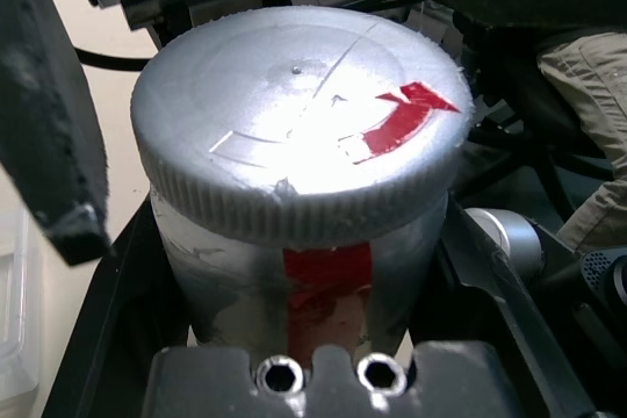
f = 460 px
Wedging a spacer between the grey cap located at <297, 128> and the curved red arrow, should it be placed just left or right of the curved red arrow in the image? Left
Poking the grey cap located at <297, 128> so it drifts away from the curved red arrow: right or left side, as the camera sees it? Right
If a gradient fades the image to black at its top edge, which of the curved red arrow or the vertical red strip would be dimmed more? The curved red arrow
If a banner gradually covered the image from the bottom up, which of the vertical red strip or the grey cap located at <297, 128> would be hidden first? The vertical red strip
